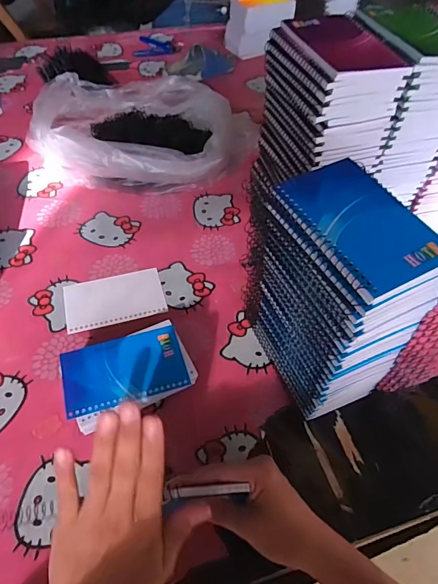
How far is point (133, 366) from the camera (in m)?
0.45
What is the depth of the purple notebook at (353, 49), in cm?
41.2
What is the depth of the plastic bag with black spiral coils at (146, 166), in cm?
71.2
